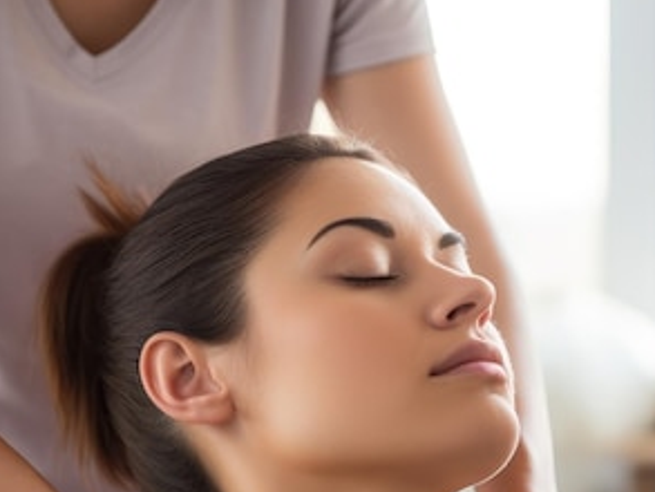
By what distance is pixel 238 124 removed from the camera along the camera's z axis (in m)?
1.56

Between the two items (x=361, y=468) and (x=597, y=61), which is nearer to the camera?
(x=361, y=468)

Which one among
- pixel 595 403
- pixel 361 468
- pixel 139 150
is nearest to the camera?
pixel 361 468

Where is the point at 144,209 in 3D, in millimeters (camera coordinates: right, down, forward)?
(-159, -32, 1505)

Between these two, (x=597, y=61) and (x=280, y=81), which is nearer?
(x=280, y=81)

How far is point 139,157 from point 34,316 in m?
0.16

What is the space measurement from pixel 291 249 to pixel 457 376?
0.56ft

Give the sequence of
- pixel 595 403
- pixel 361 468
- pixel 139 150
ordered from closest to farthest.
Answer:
pixel 361 468 → pixel 139 150 → pixel 595 403

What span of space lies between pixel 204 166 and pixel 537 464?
37 cm

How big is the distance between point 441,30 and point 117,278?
2038 mm

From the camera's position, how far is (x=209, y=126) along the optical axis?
153 cm

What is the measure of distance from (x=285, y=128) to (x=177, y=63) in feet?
0.50

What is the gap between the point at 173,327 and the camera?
1.37 meters

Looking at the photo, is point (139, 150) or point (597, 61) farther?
point (597, 61)

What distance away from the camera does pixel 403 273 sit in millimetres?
1294

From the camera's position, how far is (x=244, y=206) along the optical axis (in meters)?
1.37

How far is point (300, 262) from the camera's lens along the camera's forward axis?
1.31 m

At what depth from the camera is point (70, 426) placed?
146cm

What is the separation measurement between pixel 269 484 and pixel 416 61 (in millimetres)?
480

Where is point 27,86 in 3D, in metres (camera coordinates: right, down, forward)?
(-0.24, -0.13, 1.41)

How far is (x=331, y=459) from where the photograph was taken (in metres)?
1.25

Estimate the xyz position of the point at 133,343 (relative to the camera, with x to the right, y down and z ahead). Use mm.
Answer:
(-159, 80, 1419)

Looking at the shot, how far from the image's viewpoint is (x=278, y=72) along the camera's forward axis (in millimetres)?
1566
